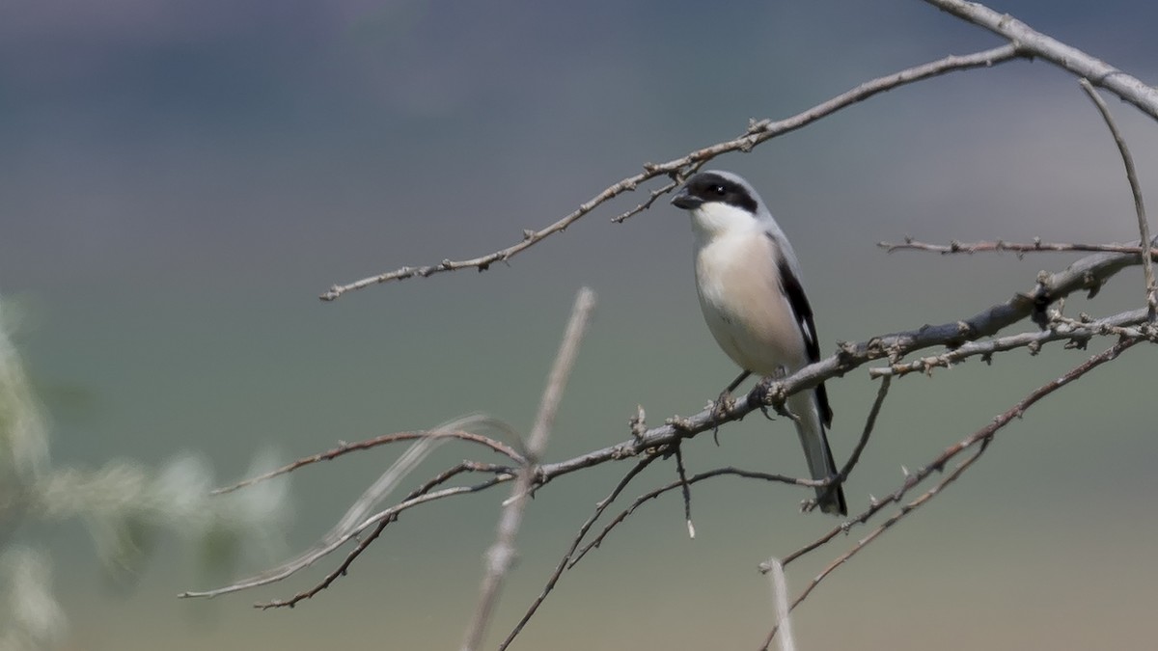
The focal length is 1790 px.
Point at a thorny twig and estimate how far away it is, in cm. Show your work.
Pixel: (695, 161)
Edges: (324, 300), (1013, 45)
Size in pixels = sqrt((1013 - 324)^2 + (300 - 45)^2) = 735 px
Physical size: about 33.6 cm
Distance from the camera = focal length * physical size / size in pixels = 1790 * 33.6 / 735 = 81.8 cm
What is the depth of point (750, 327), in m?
1.133
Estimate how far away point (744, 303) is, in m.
1.139
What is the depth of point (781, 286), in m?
1.166
